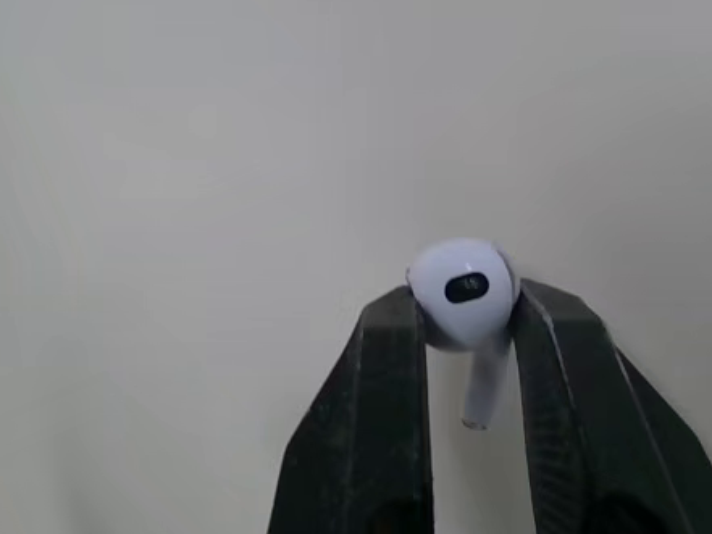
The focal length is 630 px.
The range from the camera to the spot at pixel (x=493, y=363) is 0.098 m.
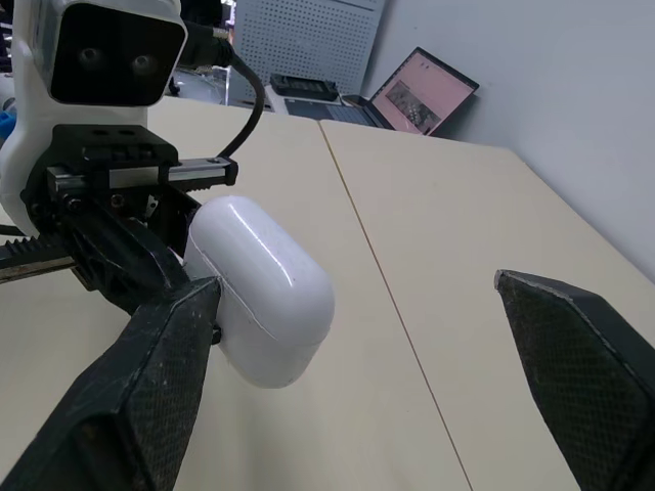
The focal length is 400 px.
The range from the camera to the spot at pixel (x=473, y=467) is 0.269 m.
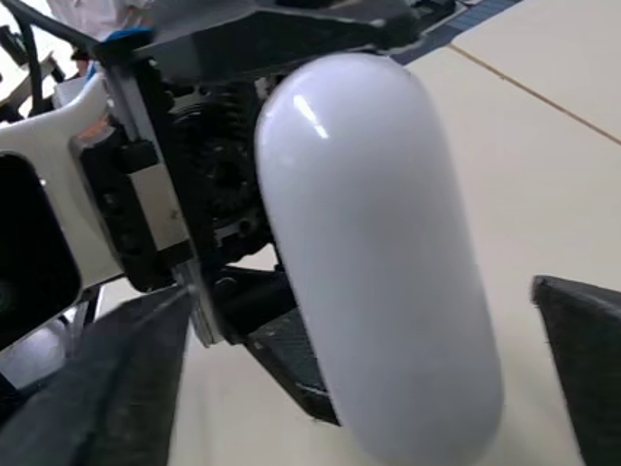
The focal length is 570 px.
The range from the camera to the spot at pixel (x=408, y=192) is 0.068 m.
